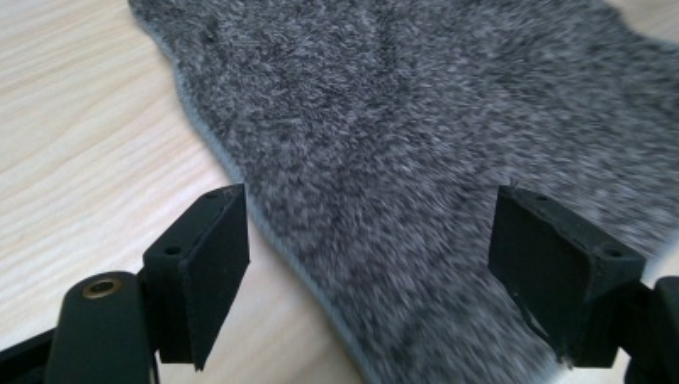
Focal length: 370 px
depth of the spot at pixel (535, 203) 3.5 in
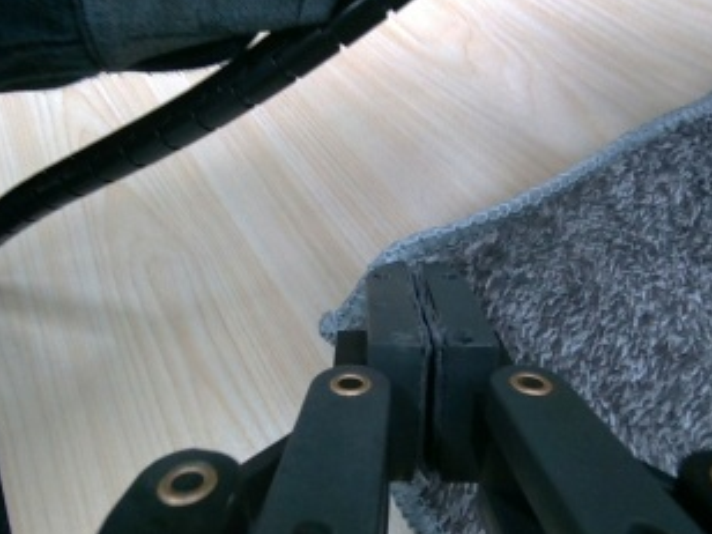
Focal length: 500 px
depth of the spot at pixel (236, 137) 9.2 in
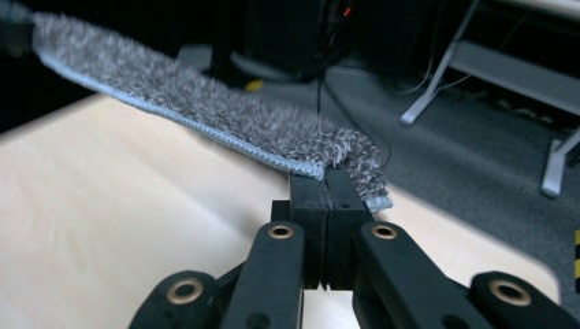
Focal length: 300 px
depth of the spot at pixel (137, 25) 56.7 in
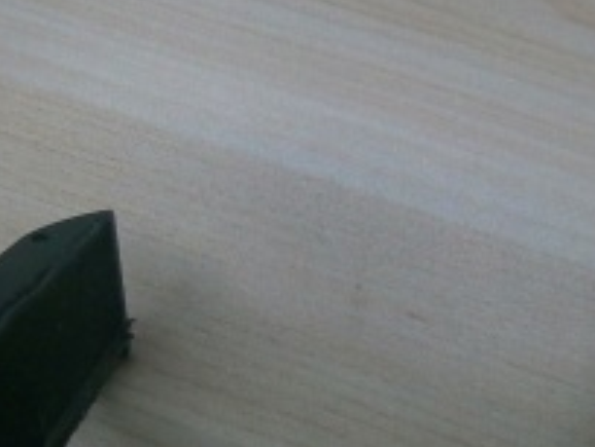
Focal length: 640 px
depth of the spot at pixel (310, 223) 4.3 in
